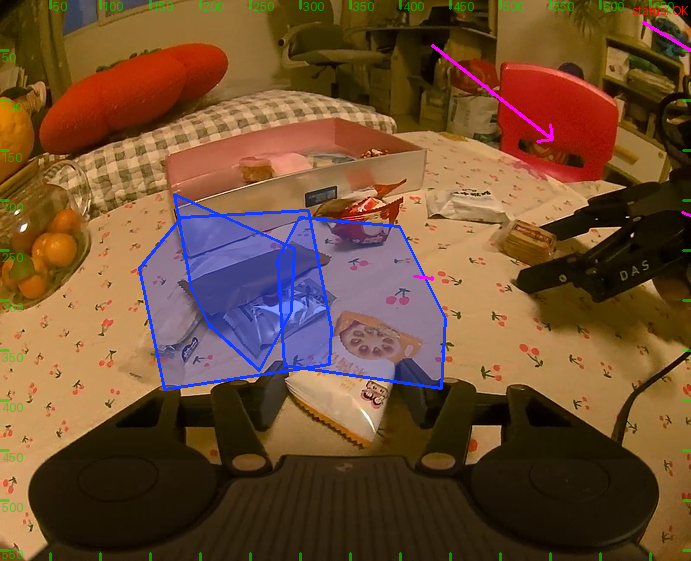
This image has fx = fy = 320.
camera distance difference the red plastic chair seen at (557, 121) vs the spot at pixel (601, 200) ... 289 mm.
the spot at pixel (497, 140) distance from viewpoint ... 1569 mm.
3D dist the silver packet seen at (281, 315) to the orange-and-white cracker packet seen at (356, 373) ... 60 mm.
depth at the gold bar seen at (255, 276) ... 194 mm.
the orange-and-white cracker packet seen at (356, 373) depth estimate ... 146 mm.
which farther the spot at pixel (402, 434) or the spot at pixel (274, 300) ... The spot at pixel (274, 300).
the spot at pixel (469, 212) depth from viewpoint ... 275 mm.
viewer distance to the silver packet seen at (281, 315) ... 181 mm.
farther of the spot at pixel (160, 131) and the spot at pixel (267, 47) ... The spot at pixel (267, 47).
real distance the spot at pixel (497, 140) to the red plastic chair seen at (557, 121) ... 1280 mm.
